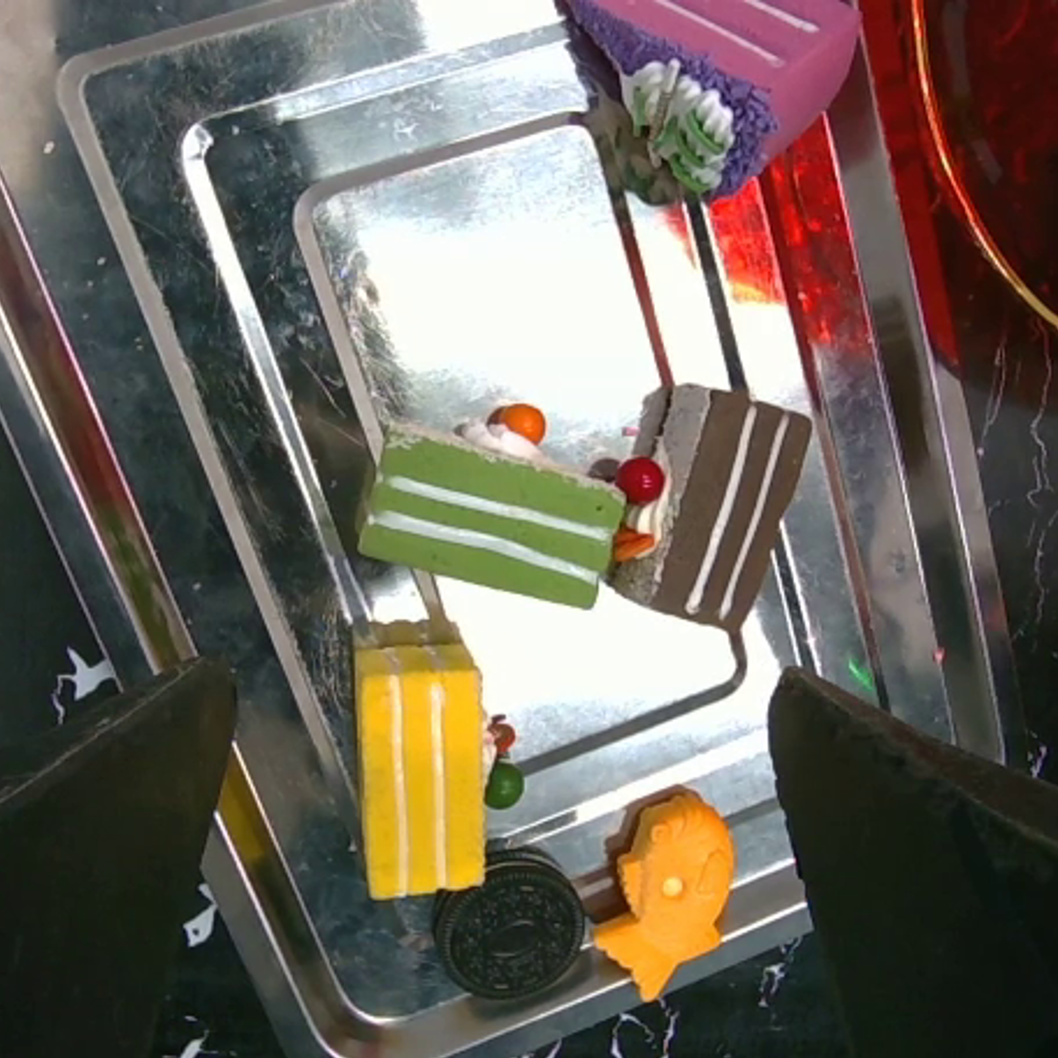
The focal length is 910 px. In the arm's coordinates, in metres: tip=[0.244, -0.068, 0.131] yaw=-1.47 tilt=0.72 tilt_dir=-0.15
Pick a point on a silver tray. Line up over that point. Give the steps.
Silver tray: at (233, 233)
Going straight down, the gripper lands at: (429, 577)
Offset right in the picture ≈ -0.047 m
Offset up in the picture ≈ 0.088 m
Picture right, in the arm's axes = (cos(yaw), sin(yaw)) = (cos(-1.47), sin(-1.47)) = (0.101, -0.995)
Picture up, in the arm's axes = (-sin(yaw), cos(yaw)) = (0.995, 0.101)
Move = offset right × picture right + offset up × picture up = -0.047 × (0.101, -0.995) + 0.088 × (0.995, 0.101) = (0.083, 0.056) m
New position = tip + move = (0.244, -0.068) + (0.083, 0.056) = (0.327, -0.012) m
Length of the move = √(0.083² + 0.056²) = 0.100 m
Lined up before moving (within 0.02 m)? 0.100 ≥ 0.02, so no
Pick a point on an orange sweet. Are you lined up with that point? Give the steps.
Orange sweet: at (676, 871)
Going straight down, the gripper lands at: (429, 577)
Offset right in the picture ≈ 0.076 m
Offset up in the picture ≈ -0.098 m
Picture right, in the arm's axes = (cos(yaw), sin(yaw)) = (cos(-1.47), sin(-1.47)) = (0.101, -0.995)
Picture up, in the arm's axes = (-sin(yaw), cos(yaw)) = (0.995, 0.101)
Move = offset right × picture right + offset up × picture up = 0.076 × (0.101, -0.995) + (-0.098) × (0.995, 0.101) = (-0.090, -0.086) m
New position = tip + move = (0.244, -0.068) + (-0.090, -0.086) = (0.154, -0.154) m
Length of the move = √((-0.090)² + (-0.086)²) = 0.124 m
Lined up (within 0.02 m)? 0.124 ≥ 0.02, so no
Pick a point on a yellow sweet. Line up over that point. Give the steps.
Yellow sweet: at (418, 685)
Going straight down, the gripper lands at: (429, 577)
Offset right in the picture ≈ -0.004 m
Offset up in the picture ≈ -0.029 m
Picture right, in the arm's axes = (cos(yaw), sin(yaw)) = (cos(-1.47), sin(-1.47)) = (0.101, -0.995)
Picture up, in the arm's axes = (-sin(yaw), cos(yaw)) = (0.995, 0.101)
Move = offset right × picture right + offset up × picture up = -0.004 × (0.101, -0.995) + (-0.029) × (0.995, 0.101) = (-0.029, 0.001) m
New position = tip + move = (0.244, -0.068) + (-0.029, 0.001) = (0.215, -0.067) m
Length of the move = √((-0.029)² + 0.001²) = 0.029 m
Lined up before moving (within 0.02 m)? 0.029 ≥ 0.02, so no
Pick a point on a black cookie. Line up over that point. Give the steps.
Black cookie: at (506, 933)
Going straight down, the gripper lands at: (429, 577)
Offset right in the picture ≈ 0.023 m
Offset up in the picture ≈ -0.116 m
Picture right, in the arm's axes = (cos(yaw), sin(yaw)) = (cos(-1.47), sin(-1.47)) = (0.101, -0.995)
Picture up, in the arm's axes = (-sin(yaw), cos(yaw)) = (0.995, 0.101)
Move = offset right × picture right + offset up × picture up = 0.023 × (0.101, -0.995) + (-0.116) × (0.995, 0.101) = (-0.113, -0.035) m
New position = tip + move = (0.244, -0.068) + (-0.113, -0.035) = (0.131, -0.103) m
Length of the move = √((-0.113)² + (-0.035)²) = 0.118 m
Lined up before moving (within 0.02 m)? 0.118 ≥ 0.02, so no
